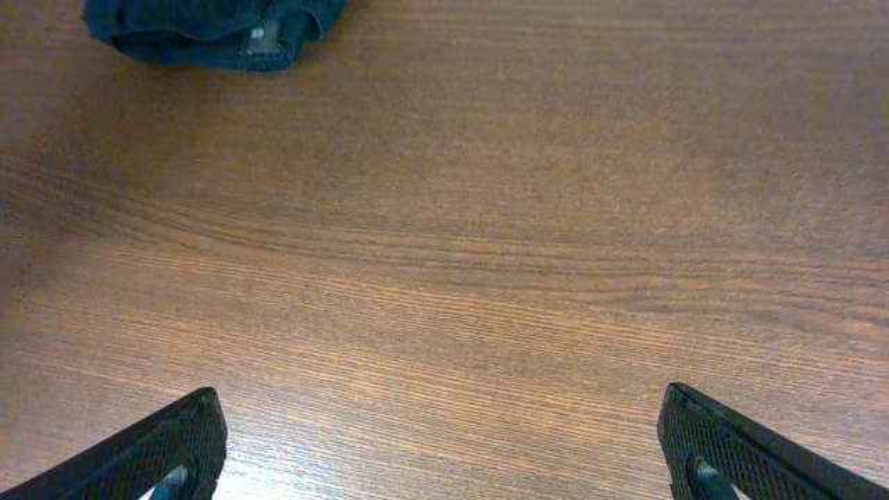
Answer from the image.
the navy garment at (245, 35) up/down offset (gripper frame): 0.070 m up.
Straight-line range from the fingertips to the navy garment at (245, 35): 0.348 m.
